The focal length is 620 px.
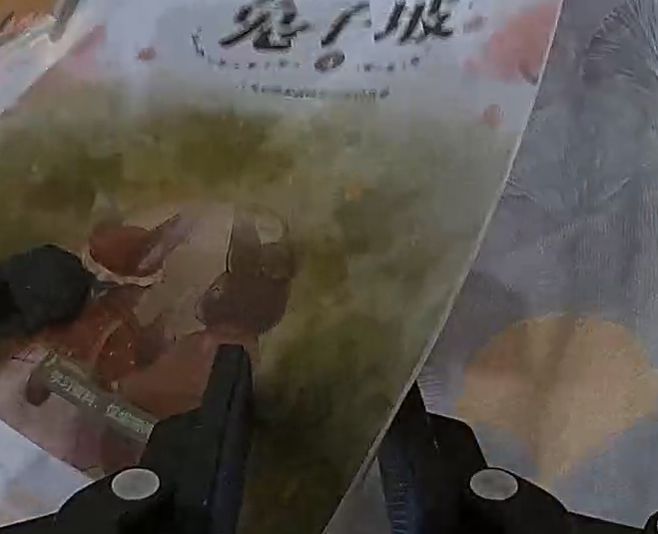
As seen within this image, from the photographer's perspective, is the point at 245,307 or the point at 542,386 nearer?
the point at 245,307

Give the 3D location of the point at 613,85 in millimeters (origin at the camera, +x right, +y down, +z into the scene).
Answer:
(85, -52, 163)

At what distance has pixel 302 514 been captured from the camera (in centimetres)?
10.9

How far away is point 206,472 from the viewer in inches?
3.28

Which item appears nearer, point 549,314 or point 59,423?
point 59,423

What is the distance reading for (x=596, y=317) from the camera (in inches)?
5.99

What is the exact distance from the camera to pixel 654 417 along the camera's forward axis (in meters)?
0.137

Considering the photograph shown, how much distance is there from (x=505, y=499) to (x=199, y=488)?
41 mm

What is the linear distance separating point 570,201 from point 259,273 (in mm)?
90

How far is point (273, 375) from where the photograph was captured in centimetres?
12.5

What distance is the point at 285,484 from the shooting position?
112mm

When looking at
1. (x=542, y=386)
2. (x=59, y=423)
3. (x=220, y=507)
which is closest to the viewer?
(x=220, y=507)

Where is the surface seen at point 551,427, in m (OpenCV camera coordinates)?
(0.058, 0.043, 0.151)

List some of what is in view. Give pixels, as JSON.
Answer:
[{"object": "green meadow cover", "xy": [299, 120]}]

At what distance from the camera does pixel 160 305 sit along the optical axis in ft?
0.451

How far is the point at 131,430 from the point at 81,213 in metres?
0.060

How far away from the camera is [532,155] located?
17.3 centimetres
